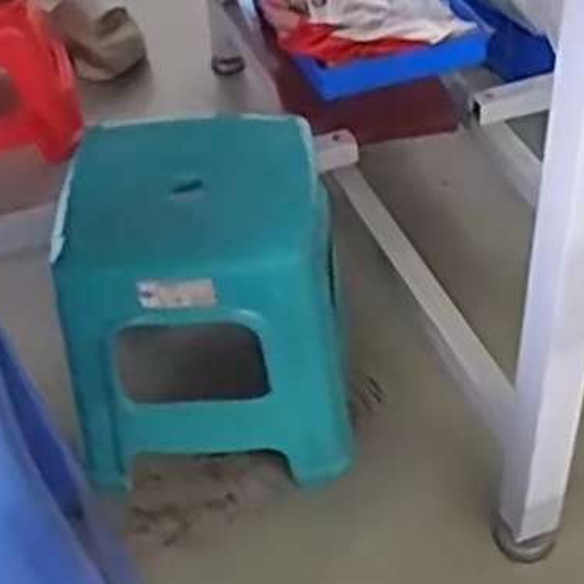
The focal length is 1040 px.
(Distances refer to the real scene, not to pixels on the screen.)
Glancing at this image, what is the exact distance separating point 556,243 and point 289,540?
1.497 ft

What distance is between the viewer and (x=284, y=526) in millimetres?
1041

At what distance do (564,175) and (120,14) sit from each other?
41.82 inches

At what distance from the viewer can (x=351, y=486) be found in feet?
3.482

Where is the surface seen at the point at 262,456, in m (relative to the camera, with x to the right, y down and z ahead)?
(-0.030, 0.172, 1.078)

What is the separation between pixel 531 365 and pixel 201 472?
406mm

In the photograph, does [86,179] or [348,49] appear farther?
[348,49]

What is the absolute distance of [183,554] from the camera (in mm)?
1034

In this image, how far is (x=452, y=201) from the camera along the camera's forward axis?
4.488ft

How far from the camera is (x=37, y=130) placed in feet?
4.801

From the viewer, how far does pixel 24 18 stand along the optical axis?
1346 millimetres

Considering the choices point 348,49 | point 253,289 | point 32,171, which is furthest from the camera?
point 32,171

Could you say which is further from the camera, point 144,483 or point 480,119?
point 480,119

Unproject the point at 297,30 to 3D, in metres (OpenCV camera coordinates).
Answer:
(0.007, -0.317, 1.270)

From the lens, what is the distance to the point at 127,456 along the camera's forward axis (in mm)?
1040

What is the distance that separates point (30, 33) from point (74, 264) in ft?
1.833

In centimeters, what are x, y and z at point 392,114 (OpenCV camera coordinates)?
(12.7, -22.4, 131.5)

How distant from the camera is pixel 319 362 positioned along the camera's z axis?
3.114 feet

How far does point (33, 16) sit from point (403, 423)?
725 mm

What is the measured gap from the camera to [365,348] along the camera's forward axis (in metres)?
1.173

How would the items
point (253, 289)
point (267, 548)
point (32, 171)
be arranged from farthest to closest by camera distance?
point (32, 171)
point (267, 548)
point (253, 289)

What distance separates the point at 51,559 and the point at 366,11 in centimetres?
88.5

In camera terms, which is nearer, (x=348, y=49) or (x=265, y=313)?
(x=265, y=313)
